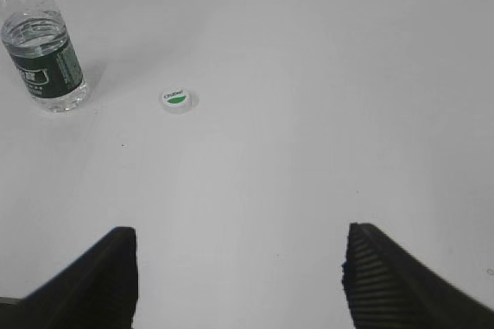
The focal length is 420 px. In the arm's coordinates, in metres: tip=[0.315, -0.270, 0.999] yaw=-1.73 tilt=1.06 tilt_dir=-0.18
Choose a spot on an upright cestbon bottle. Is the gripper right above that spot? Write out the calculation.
Upright cestbon bottle: pixel (47, 55)
Going straight down, the gripper lands: below the image
Gap right in the image ≈ -0.172 m
Gap up in the image ≈ 0.274 m
Image right, in the arm's axes = (cos(yaw), sin(yaw)) = (cos(-1.73), sin(-1.73)) = (-0.159, -0.987)
Image up, in the arm's axes = (-sin(yaw), cos(yaw)) = (0.987, -0.159)
Move = gap right × image right + gap up × image up = -0.172 × (-0.159, -0.987) + 0.274 × (0.987, -0.159) = (0.298, 0.126) m
Target = tip + move = (0.315, -0.270) + (0.298, 0.126) = (0.613, -0.144) m
Distance to move = √(0.298² + 0.126²) = 0.324 m
Lined up (within 0.02 m)? 0.324 ≥ 0.02, so no
